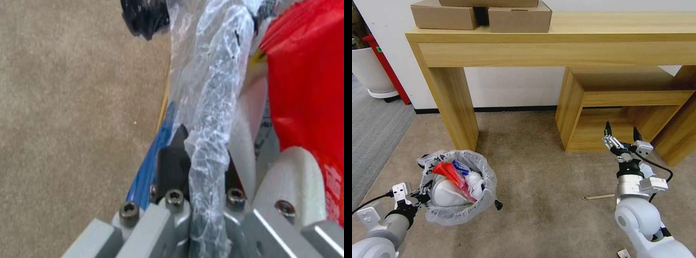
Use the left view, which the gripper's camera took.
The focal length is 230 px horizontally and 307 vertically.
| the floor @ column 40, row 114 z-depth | 19 inches |
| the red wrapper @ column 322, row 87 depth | 4 inches |
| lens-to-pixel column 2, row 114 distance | 18 inches |
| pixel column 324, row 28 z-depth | 4 inches |
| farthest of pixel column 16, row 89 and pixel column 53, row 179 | pixel column 16, row 89 |
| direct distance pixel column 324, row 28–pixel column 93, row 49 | 23 inches |
